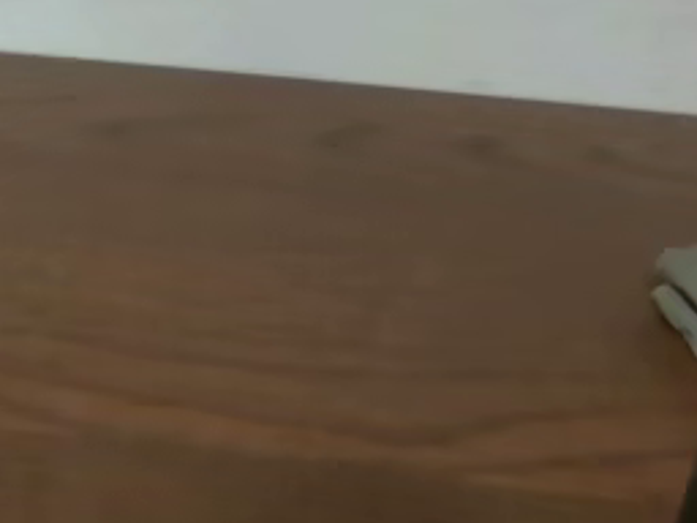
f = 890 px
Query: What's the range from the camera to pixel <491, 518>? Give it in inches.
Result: 12.6 in
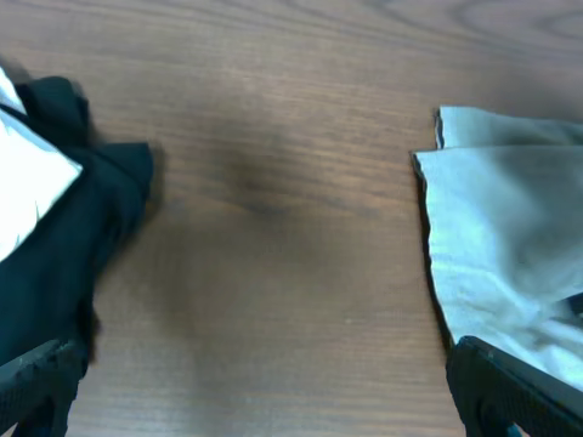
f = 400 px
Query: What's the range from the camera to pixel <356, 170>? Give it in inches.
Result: 13.6 in
